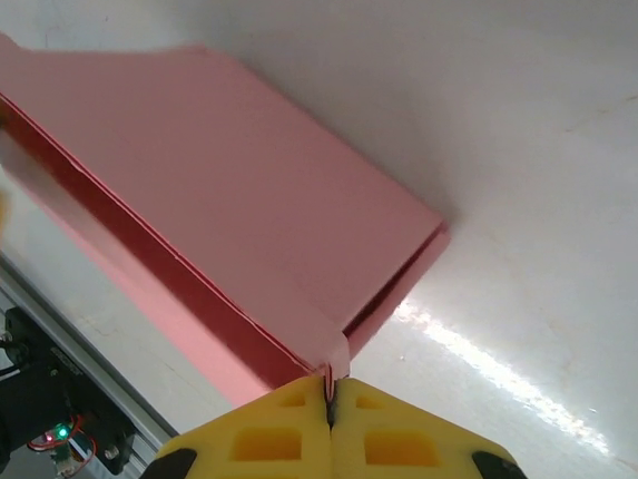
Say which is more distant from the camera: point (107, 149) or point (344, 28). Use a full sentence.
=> Of point (107, 149) and point (344, 28), the more remote from the camera is point (344, 28).
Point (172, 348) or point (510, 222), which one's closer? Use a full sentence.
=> Point (510, 222) and point (172, 348) differ in depth, and the closer of them is point (510, 222).
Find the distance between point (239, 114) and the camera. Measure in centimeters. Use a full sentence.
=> Along the camera's viewing axis, point (239, 114) is 18.9 cm out.
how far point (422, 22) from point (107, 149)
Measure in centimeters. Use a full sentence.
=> From point (422, 22) to point (107, 149) it is 13.3 cm.
